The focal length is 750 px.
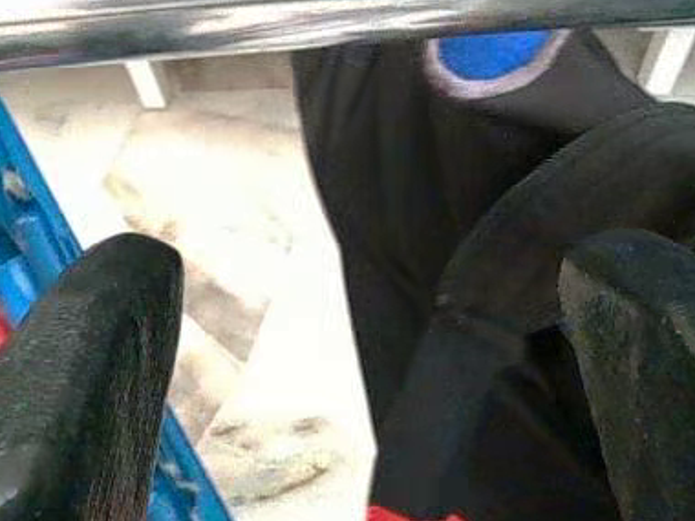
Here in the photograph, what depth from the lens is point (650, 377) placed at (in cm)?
7.8

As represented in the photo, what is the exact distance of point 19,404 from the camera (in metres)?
0.061

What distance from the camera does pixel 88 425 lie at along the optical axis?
0.062 meters

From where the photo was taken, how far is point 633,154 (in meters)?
0.168

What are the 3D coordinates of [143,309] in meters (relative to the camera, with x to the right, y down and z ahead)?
(-0.022, 0.005, 0.079)

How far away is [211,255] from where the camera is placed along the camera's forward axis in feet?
3.347

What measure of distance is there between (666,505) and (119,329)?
0.056 metres

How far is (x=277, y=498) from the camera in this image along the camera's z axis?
0.876 meters

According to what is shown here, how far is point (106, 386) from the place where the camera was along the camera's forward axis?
6.6cm

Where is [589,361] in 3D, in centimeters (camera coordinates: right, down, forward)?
(3.0, 1.2, 9.5)

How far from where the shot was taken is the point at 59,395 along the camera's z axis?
0.062 metres

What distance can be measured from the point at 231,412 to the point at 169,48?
87.3 cm

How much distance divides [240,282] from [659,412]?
939 mm

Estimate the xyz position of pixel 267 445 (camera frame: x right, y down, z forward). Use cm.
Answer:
(-9.6, 21.8, 90.4)

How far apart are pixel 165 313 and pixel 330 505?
82.6 centimetres

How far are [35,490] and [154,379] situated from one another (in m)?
0.029

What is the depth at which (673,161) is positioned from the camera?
0.546ft
